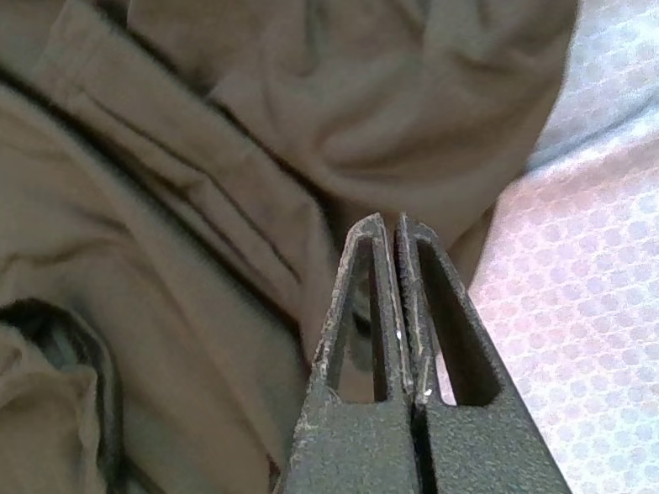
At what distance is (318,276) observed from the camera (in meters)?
0.205

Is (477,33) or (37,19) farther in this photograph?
(37,19)

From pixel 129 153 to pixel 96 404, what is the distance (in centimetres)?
12.1

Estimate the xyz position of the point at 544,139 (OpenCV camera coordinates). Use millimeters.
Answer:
(77, -39, 190)

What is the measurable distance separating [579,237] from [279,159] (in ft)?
0.375

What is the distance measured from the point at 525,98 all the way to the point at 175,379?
0.189 metres

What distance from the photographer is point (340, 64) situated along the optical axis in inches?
7.60

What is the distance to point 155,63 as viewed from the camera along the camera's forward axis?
0.210 m

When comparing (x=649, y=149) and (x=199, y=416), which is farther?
(x=199, y=416)

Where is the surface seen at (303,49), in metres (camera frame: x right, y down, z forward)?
(-0.009, -0.071, 0.193)

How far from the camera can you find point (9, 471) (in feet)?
0.935

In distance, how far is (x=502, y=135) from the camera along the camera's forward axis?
0.587 feet

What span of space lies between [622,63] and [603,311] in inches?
3.45

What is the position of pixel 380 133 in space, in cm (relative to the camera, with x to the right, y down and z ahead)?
(1.8, -4.0, 18.7)

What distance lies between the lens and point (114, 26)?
0.212 meters

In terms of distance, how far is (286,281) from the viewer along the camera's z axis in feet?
0.707

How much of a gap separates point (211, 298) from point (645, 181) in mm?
166

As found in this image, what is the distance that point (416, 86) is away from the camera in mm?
181

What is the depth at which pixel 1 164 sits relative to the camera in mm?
257

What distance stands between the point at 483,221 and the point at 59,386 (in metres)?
0.211
